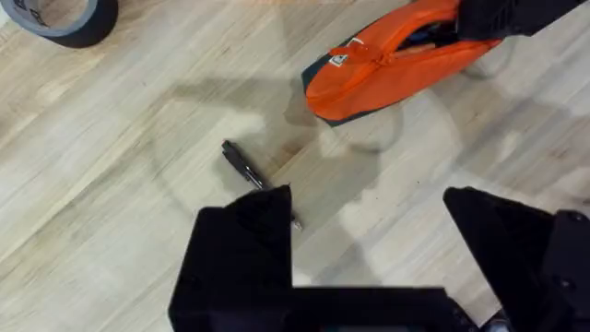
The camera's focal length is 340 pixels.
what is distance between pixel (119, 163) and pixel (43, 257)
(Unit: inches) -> They're about 5.7 inches apart.
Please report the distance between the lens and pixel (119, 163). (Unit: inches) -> The depth is 15.5 inches.
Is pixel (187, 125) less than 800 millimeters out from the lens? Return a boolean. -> True
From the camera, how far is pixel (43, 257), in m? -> Roughly 0.398 meters from the viewpoint.
